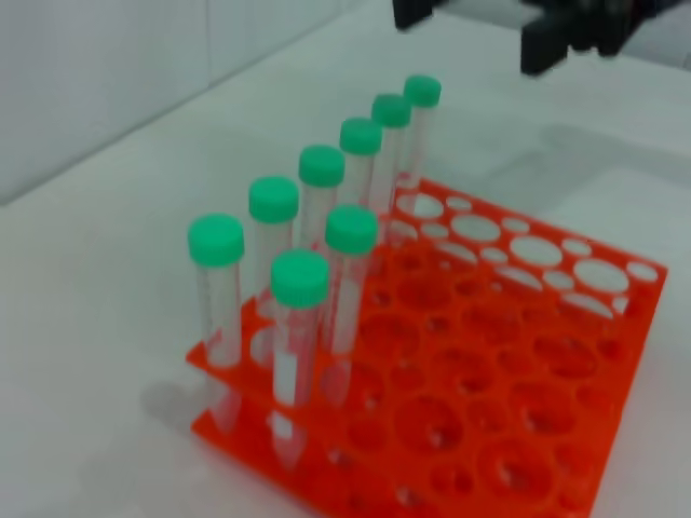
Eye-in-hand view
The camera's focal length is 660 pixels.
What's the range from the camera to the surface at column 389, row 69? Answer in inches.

I'd estimate 27 inches.

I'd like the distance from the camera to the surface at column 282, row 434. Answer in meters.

It's 0.27 meters away.

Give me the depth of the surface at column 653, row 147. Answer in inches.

The camera is 24 inches from the surface at column 653, row 147.

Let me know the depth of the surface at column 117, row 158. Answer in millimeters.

Approximately 494 millimeters.

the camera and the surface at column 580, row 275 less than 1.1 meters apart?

Yes.

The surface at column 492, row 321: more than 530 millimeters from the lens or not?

No.

